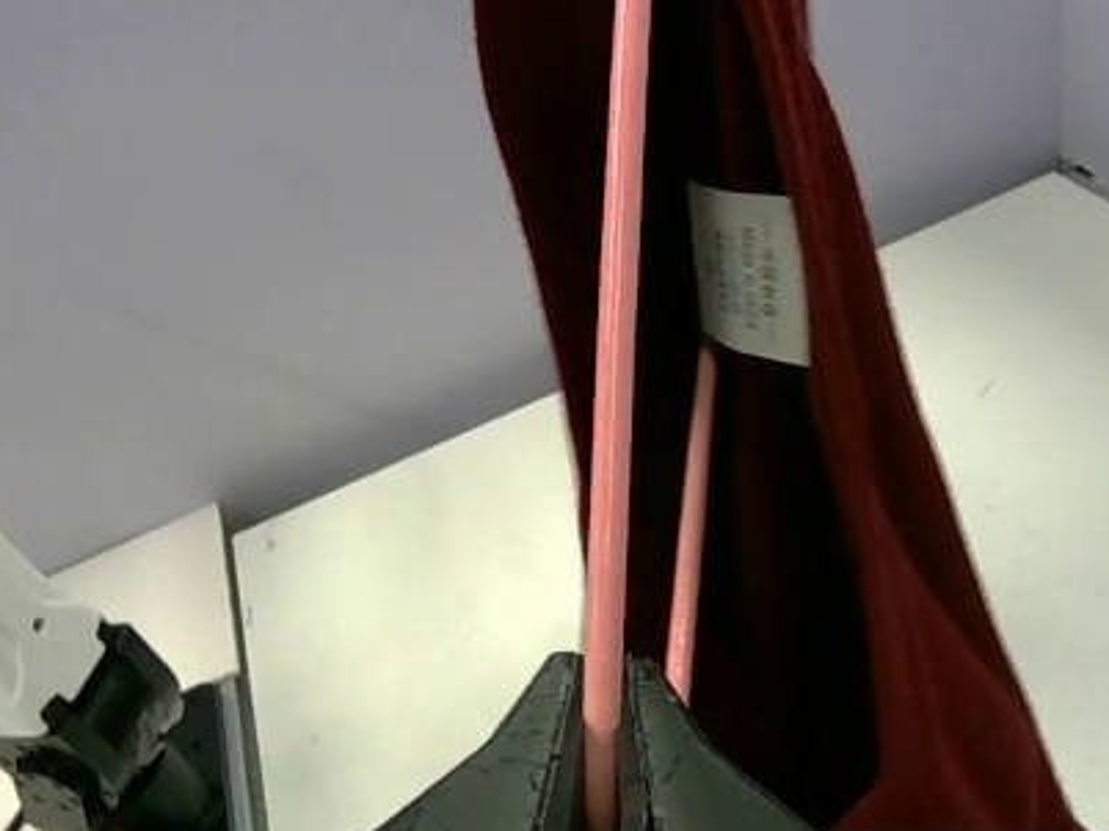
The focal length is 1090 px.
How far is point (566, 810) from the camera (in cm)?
10.4
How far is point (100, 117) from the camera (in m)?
0.64
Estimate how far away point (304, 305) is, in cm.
75.5
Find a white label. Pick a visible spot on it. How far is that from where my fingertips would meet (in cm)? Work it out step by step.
Where the fingertips would meet: pixel (600, 678), depth ≈ 14.9 cm
White label: pixel (748, 238), depth ≈ 16.2 cm
Forward = object depth - fingertip depth = 16.2 - 14.9 = 1.3 cm
Right of the fingertips ≈ 2.2 cm
Down from the fingertips ≈ -6.3 cm
Straight-line distance = sqrt(forward^2 + right^2 + down^2) = sqrt(1.3^2 + 2.2^2 + (-6.3)^2) = 6.8 cm
